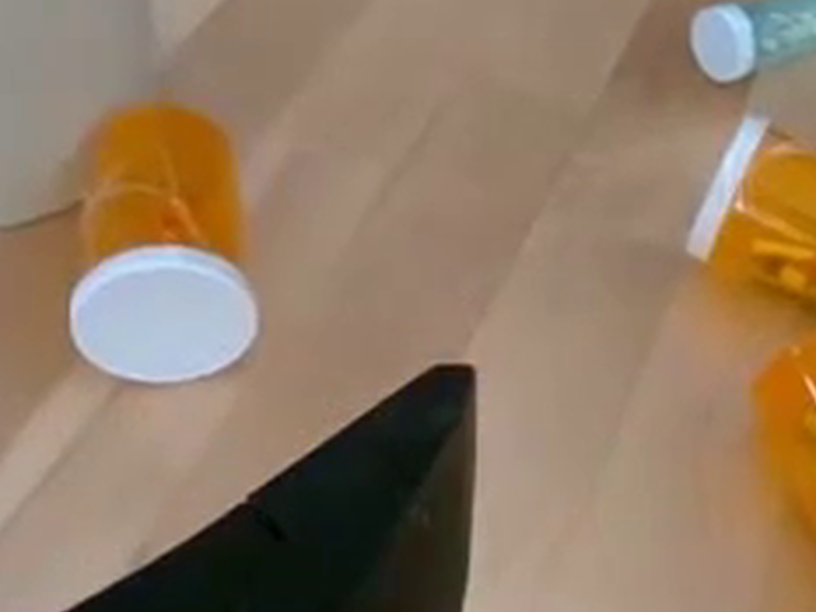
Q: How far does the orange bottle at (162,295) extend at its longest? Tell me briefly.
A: Best guess, 76 mm.
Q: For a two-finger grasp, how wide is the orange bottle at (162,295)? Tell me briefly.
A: Around 39 mm, I'd say.
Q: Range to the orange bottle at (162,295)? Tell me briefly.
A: The camera is 281 mm from the orange bottle at (162,295).
